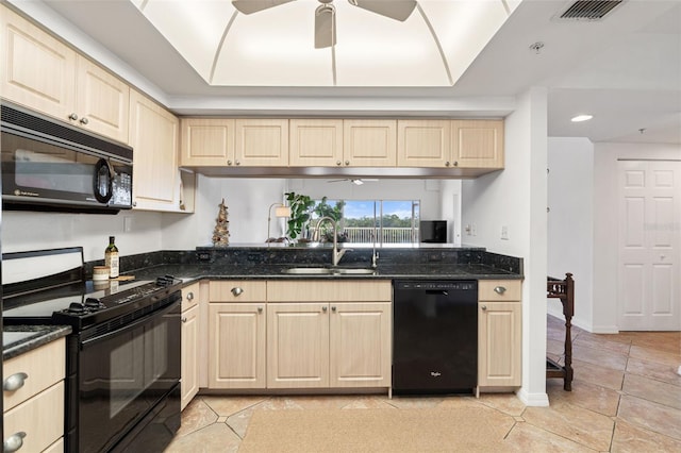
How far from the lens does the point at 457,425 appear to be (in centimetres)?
210

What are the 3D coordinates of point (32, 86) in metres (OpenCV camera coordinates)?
(-1.38, -0.63, 1.47)

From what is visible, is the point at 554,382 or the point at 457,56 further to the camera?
the point at 554,382

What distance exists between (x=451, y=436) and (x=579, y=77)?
260 cm

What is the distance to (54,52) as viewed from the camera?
1590 millimetres

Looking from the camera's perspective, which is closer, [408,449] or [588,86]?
[408,449]

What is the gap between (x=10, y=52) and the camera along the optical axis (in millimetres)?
1376

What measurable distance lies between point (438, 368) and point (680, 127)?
351 centimetres

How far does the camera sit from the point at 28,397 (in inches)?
43.8

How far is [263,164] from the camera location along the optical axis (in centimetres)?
266

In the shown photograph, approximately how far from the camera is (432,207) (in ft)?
28.8

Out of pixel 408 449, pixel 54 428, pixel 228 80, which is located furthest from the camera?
pixel 228 80

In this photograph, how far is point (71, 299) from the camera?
157cm

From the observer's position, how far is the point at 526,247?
240cm

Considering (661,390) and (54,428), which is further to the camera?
(661,390)

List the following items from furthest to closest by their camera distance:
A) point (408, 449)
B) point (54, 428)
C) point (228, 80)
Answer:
point (228, 80), point (408, 449), point (54, 428)

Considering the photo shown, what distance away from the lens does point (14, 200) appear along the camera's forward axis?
130 centimetres

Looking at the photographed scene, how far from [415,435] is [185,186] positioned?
2618mm

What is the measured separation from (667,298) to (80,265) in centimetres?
595

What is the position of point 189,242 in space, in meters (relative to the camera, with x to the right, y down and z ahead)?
(-1.35, 0.15, 2.94)

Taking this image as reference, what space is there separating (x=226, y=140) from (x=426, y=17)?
172 centimetres

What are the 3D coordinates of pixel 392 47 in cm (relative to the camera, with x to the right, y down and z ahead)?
(37, -127, 233)

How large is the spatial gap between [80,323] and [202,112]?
1.86 m
